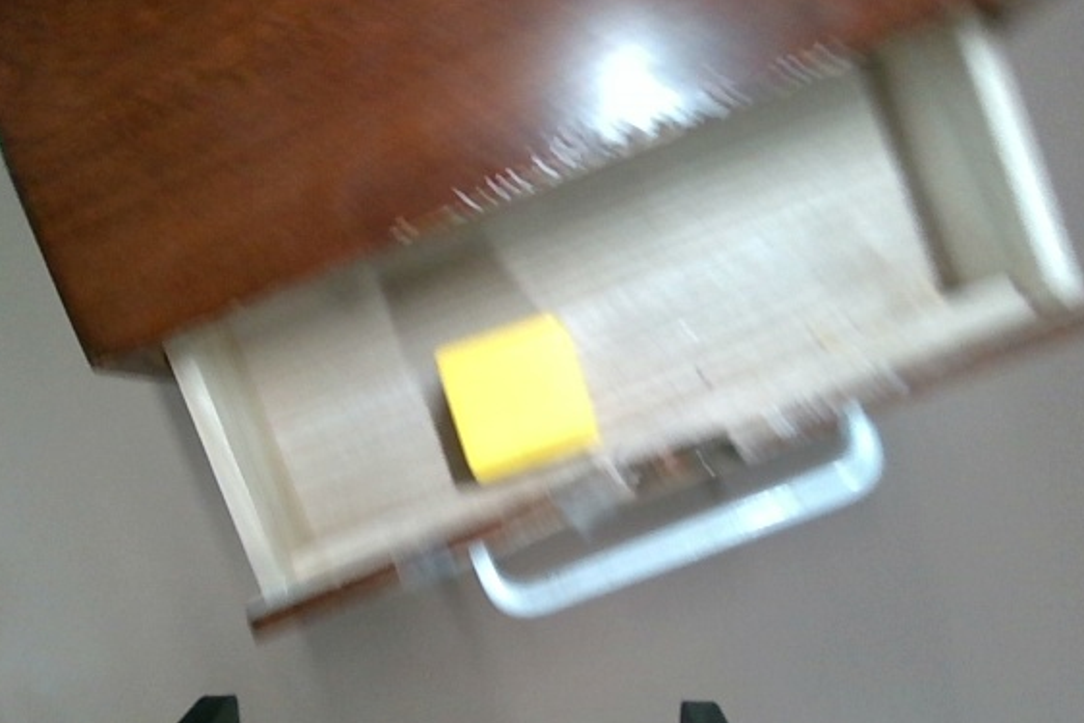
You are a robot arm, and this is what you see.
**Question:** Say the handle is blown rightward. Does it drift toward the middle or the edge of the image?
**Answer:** The edge

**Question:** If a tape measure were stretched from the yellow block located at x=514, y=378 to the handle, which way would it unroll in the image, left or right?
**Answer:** Right

